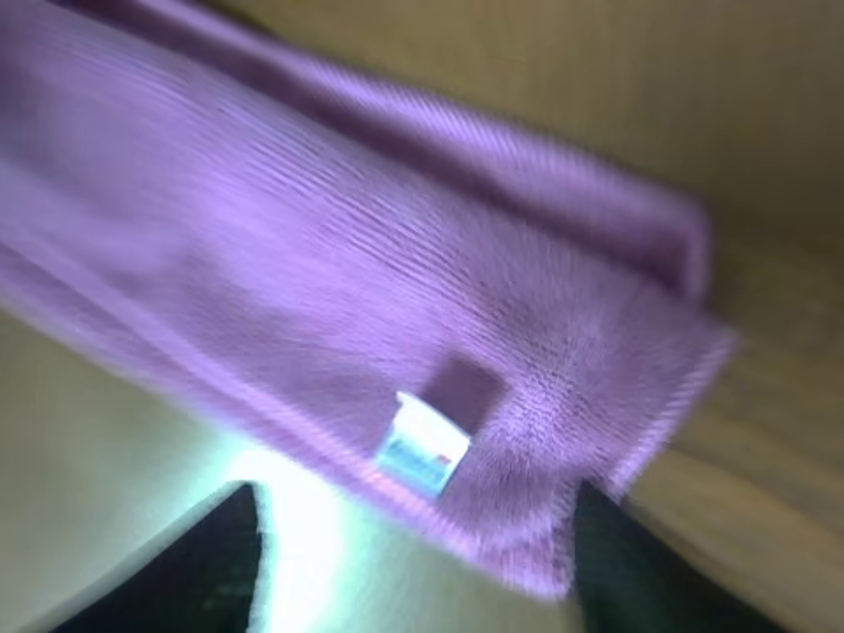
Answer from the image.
- So is the purple cloth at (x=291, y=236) left of the fingers, or right of them?
- Left
- To get my fingers lined up with the small white label, which way and how far do I move sideways?
- Right 0.4 centimetres
- How far forward until the jaws are level with the purple cloth?
- 10.1 centimetres
- How far does the hand have to reach forward to get level with the small white label?
- 7.3 centimetres
